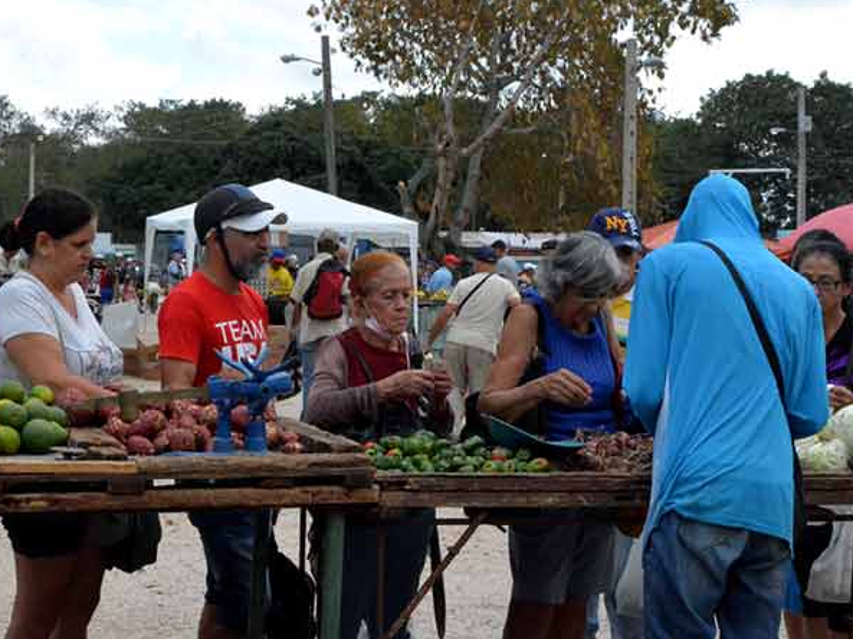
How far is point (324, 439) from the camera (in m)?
4.402
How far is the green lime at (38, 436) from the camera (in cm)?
407.8
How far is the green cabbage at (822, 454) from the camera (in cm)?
471.1
